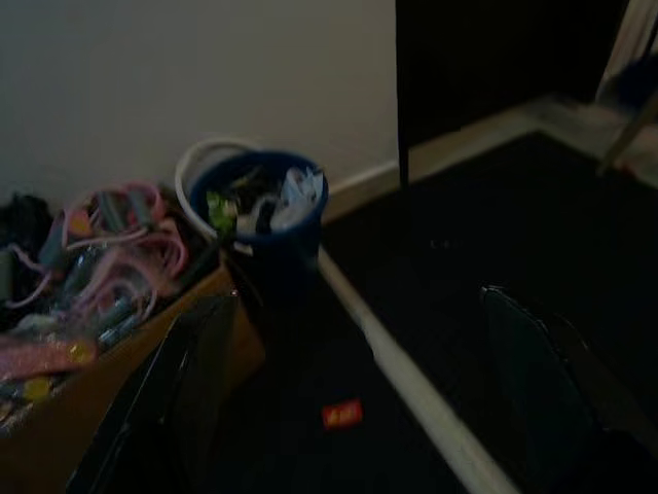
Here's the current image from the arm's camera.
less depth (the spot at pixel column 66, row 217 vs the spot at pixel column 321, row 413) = spot at pixel column 66, row 217
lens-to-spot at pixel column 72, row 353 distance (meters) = 0.64
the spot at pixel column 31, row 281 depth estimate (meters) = 0.77
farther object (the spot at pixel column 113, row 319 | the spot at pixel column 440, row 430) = spot at pixel column 440, row 430
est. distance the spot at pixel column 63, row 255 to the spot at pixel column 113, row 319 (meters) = 0.16
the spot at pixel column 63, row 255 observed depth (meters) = 0.74
